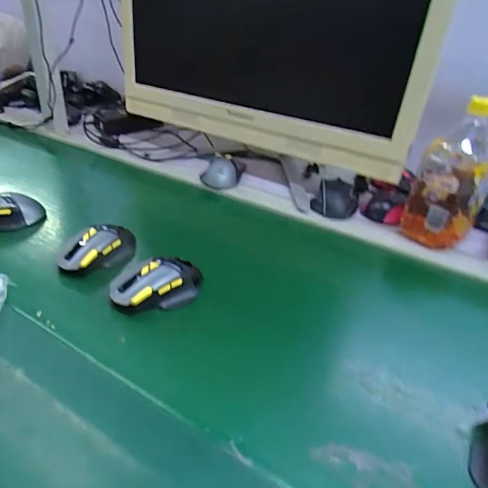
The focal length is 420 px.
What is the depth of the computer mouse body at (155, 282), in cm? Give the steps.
Edge pixels: (109, 289), (203, 278)
Physical size ≈ 11.5 cm
Size in pixels = √((203 - 109)² + (289 - 278)²) = 95 px
Distance = focal length · physical size / size in pixels = 420 · 11.5 / 95 = 50.8 cm
